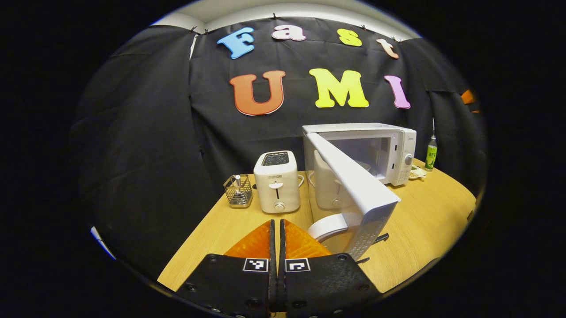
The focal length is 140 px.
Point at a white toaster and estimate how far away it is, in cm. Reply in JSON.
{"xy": [277, 181], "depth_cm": 34.1}
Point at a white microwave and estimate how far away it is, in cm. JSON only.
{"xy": [398, 145], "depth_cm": 34.7}
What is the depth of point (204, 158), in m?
0.67
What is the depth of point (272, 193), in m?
0.35
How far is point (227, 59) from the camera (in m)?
0.56
